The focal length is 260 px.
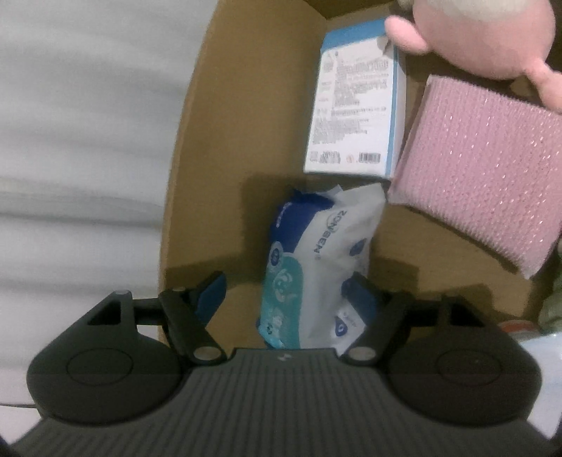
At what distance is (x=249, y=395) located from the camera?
4.4 centimetres

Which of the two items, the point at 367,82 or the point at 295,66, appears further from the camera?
the point at 295,66

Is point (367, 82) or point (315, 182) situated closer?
point (367, 82)

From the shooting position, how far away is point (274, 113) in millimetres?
197

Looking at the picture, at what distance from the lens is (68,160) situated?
63.8cm

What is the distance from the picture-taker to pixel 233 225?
0.19 meters

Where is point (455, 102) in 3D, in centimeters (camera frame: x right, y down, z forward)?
(10.1, -6.7, 12.1)

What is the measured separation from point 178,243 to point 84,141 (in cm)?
82.6

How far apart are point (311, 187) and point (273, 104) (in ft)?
0.25

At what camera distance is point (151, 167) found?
34.44 inches

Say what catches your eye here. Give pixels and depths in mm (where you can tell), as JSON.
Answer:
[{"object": "pink plush toy", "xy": [492, 35]}, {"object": "cardboard box", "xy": [246, 123], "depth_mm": 184}]

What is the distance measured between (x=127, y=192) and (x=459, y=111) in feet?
3.21

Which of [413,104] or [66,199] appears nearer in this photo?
[413,104]

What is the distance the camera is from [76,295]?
74.4 centimetres

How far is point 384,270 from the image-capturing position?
17.7 centimetres

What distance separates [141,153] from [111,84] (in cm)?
28.4

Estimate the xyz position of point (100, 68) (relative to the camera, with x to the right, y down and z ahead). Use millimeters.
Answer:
(-617, -495, 615)

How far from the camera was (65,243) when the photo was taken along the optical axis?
0.71 m
